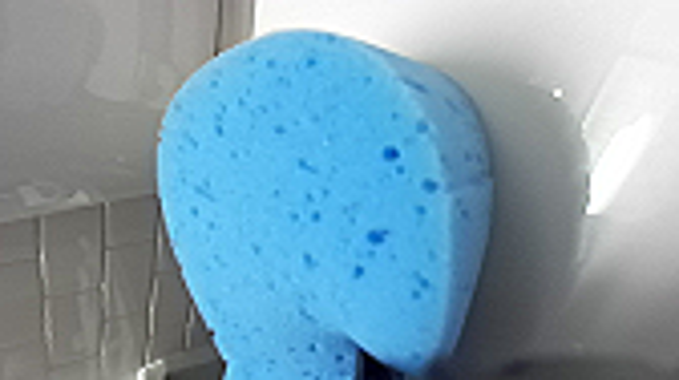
The camera sees point column 46, row 131 at a depth of 29.0 cm.
Between point column 103, row 46 and point column 74, row 341, the one that lies farther from the camera is point column 74, row 341.
Seen from the camera, point column 147, row 212 lies further off than point column 159, row 58 by about 28.1 cm.
The camera sees point column 159, row 46 at a depth of 30.7 cm.
From where the picture was taken, point column 163, row 78 is about 32.0 cm away.
A string stretched from point column 74, row 341 to point column 46, row 131 would measure 50.0 cm.
